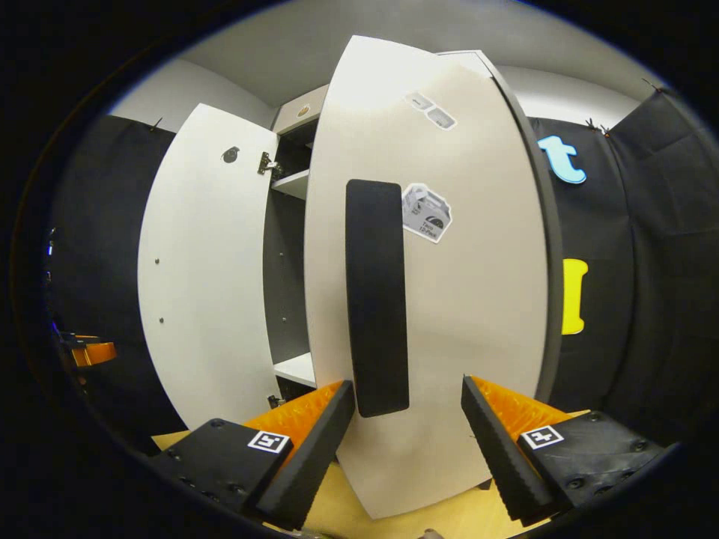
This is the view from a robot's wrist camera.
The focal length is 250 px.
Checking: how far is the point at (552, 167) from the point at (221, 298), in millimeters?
I get 1139 mm.
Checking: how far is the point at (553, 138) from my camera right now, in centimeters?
About 62.2 cm from the camera.
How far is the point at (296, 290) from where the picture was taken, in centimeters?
Around 53.7 cm.
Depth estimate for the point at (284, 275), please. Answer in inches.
That's 20.1 in.
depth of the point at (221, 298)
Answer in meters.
Maybe 0.372 m.
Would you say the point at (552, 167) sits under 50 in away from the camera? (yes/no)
yes
